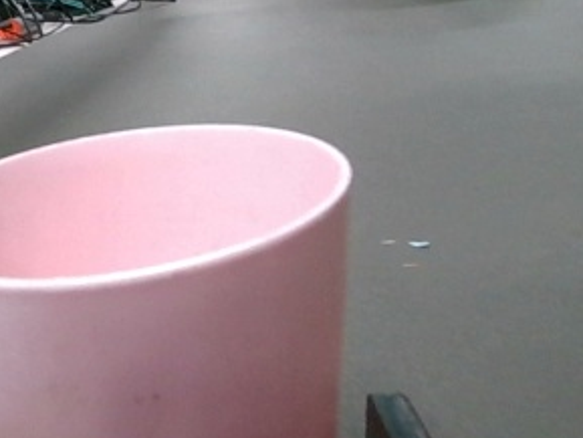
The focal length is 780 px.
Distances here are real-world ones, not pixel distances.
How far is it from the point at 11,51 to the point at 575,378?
0.96 metres

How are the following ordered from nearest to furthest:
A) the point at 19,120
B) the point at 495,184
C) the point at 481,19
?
the point at 495,184 < the point at 19,120 < the point at 481,19

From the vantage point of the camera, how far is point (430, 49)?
67.2 centimetres

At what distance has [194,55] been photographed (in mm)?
772

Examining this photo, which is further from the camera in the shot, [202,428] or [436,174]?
[436,174]

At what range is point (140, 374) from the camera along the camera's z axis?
10.3 cm

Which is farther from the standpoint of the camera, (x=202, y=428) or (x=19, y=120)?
(x=19, y=120)

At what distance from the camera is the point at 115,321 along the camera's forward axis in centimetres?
9.8

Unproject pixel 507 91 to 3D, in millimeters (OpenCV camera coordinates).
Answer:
(134, -81, 505)

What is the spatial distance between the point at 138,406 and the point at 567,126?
0.36 metres

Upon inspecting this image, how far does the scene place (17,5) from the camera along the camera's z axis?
1243 mm

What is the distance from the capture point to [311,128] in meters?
0.46

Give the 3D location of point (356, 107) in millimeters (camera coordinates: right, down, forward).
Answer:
(40, -71, 503)

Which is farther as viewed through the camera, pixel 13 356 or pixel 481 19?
pixel 481 19

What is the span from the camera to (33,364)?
3.98 inches

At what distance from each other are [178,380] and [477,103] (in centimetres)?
41.1

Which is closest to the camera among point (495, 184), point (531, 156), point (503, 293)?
point (503, 293)

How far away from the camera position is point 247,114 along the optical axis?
513 millimetres

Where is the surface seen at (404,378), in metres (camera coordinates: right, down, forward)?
(0.029, 0.042, 0.216)

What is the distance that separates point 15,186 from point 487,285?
0.16 metres

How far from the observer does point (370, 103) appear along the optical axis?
0.51 m

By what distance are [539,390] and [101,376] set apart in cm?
13.8

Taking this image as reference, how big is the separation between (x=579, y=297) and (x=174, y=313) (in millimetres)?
182
